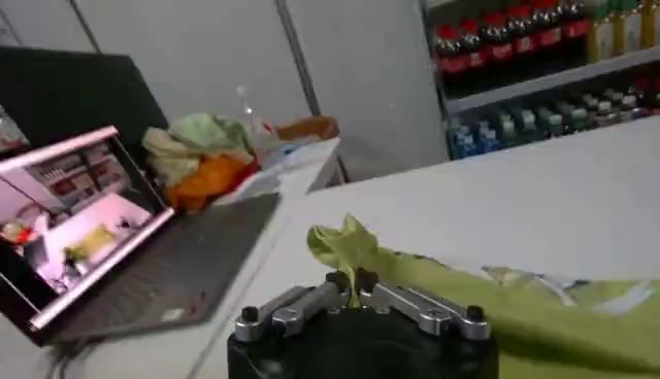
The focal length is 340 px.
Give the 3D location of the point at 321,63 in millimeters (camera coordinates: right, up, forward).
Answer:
(-52, 690, 1796)

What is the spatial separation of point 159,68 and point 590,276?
227.6cm

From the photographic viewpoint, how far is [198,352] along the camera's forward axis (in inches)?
13.87

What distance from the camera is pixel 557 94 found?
1.317 m

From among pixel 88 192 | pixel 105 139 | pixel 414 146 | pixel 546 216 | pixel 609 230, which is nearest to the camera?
pixel 609 230

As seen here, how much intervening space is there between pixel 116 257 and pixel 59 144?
212 millimetres

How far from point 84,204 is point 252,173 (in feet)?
1.289

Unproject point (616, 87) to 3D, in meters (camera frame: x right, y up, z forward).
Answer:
(1.030, 0.386, 1.220)

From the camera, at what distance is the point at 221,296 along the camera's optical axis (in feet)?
1.397

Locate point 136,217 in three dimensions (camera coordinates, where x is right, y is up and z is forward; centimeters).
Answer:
(-37.3, -4.6, 64.9)

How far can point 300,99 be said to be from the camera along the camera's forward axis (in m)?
1.899

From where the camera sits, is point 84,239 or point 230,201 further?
point 230,201

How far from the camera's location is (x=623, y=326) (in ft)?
0.728

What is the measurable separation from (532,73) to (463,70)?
0.731 ft

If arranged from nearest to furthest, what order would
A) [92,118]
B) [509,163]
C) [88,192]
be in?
1. [509,163]
2. [88,192]
3. [92,118]

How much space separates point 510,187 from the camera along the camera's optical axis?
0.446 m

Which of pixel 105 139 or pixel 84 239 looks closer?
pixel 84 239

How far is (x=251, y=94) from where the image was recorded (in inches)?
76.74

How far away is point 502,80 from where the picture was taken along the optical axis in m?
1.169

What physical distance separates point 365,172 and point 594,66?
1168 mm

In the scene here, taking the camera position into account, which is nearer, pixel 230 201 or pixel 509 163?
pixel 509 163

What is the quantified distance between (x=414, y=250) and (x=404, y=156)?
157.5 cm

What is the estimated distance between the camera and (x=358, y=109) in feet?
6.093
